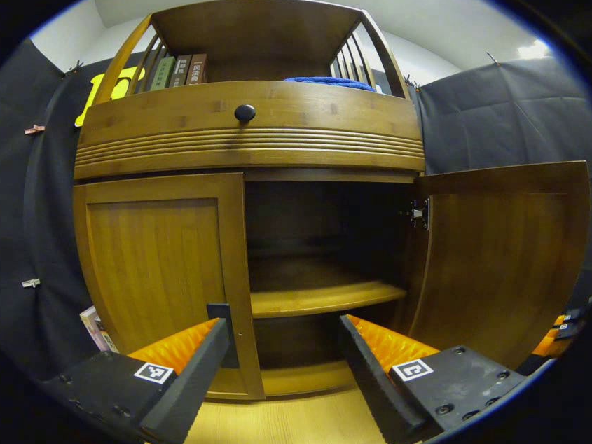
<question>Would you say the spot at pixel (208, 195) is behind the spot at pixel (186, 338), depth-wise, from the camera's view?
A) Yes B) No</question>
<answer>A</answer>
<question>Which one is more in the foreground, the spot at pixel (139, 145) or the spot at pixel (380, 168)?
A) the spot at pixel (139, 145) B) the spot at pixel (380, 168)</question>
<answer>A</answer>
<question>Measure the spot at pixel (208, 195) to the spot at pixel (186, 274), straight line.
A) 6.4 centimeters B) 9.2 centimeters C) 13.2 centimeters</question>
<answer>C</answer>
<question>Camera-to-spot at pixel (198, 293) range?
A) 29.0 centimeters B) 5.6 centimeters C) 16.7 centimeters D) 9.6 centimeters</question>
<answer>A</answer>
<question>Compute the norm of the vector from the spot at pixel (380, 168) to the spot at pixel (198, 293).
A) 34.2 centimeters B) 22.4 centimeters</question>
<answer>A</answer>
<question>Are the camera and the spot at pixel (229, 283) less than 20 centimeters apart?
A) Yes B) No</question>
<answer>B</answer>
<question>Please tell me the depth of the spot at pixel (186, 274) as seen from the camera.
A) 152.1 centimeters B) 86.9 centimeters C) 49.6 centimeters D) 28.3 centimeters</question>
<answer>D</answer>
